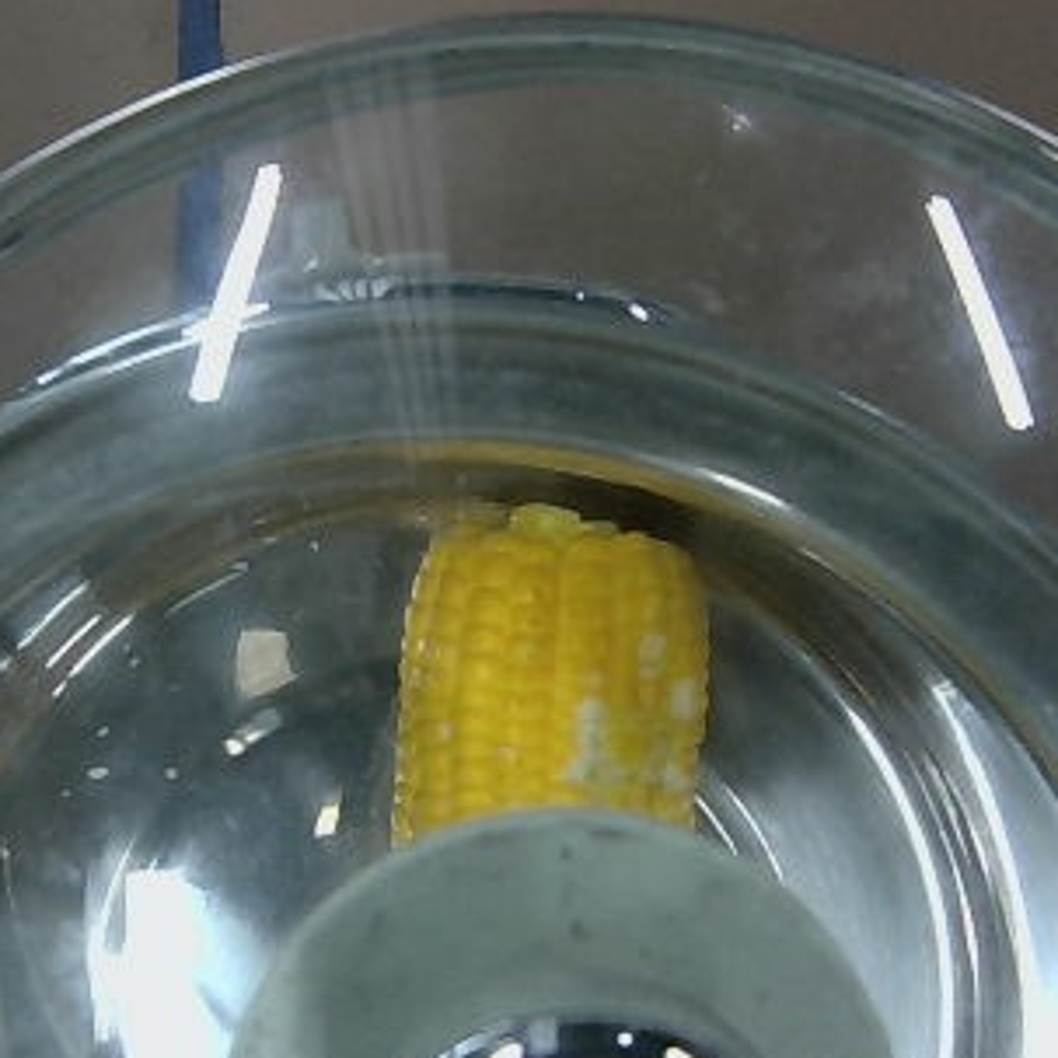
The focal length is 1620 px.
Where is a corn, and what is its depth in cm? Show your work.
Location: (556, 630)
Opposite edges: (403, 675), (707, 675)
Size in pixels = 707 − 403 = 304 px
True size ≈ 4.9 cm
Depth = focal length × true size ÷ size in pixels = 1620 × 4.9 ÷ 304 = 26.1 cm
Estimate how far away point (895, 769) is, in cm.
27.7
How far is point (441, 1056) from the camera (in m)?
0.144
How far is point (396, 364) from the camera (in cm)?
22.4
